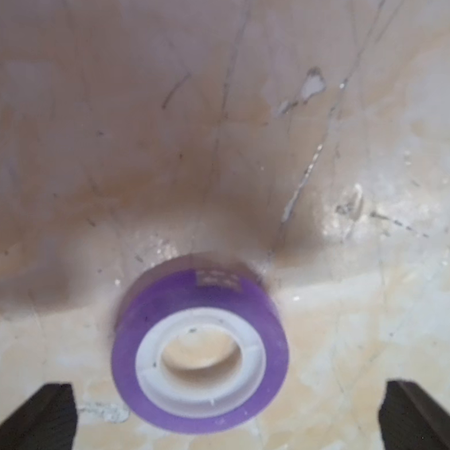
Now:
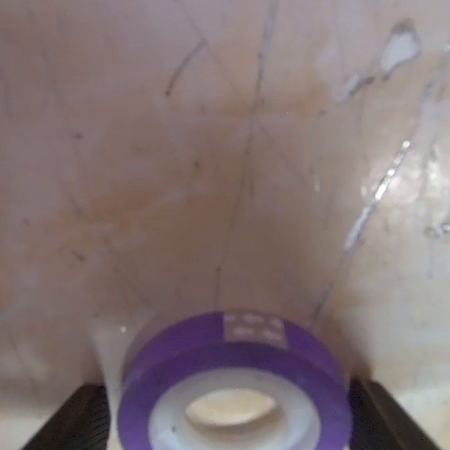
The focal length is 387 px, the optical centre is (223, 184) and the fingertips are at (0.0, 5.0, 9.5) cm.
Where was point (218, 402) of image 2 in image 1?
[188, 347]
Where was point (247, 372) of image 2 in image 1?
[213, 312]
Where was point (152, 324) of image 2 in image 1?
[142, 278]
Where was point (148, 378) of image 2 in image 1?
[137, 317]
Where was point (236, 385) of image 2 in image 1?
[204, 323]
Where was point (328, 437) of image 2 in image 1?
[272, 368]
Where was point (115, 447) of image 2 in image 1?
[107, 385]
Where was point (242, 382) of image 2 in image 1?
[209, 320]
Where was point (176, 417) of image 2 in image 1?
[157, 354]
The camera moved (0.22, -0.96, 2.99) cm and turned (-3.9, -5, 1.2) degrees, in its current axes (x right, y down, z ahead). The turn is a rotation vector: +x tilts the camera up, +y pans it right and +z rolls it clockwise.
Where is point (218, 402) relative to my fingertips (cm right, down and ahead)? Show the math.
Match in image 1: (188, 347)
Lens distortion: small
Corrected for the turn = (188, 347) rotated by (3.9, 5, -1.2) degrees = (225, 317)
Disparity in y = 317 - 402 = -85 px
Pixels from centre = 317 - 184 = 133 px
Depth = (focal length * move down - pixels from centre * move ahead) / disparity = (387 * (-0.96) - 133 * 2.99) / (-85) = (-371.52 - 397.67) / (-85) = -769.19 / (-85) = 9.0 cm
Right of the camera ~ -0.1 cm
Down from the camera ~ 4.8 cm
From the fingertips = (right, down, depth) - fingertips = (-0.1, 4.8, 9.0) - (0.0, 5.0, 9.5) = (-0.1, -0.2, -0.5) cm
If I closed now, would that point be between the fingertips? yes
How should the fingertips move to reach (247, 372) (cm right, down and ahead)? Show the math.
Match in image 1: (213, 312)
Lens distortion: small
Corrected for the turn = (213, 312) rotated by (3.9, 5, -1.2) degrees = (249, 283)
Disparity in y = 283 - 372 = -89 px
Pixels from centre = 283 - 184 = 99 px
Depth = (focal length * move down - pixels from centre * move ahead) / disparity = (387 * (-0.96) - 99 * 2.99) / (-89) = (-371.52 - 296.01) / (-89) = -667.53 / (-89) = 7.5 cm
Right of the camera ~ 0.5 cm
Down from the camera ~ 3.4 cm
From the fingertips = (right, down, depth) - fingertips = (0.5, 3.4, 7.5) - (0.0, 5.0, 9.5) = (0.5, -1.6, -2.0) cm
If I closed now, would that point be between the fingertips? no
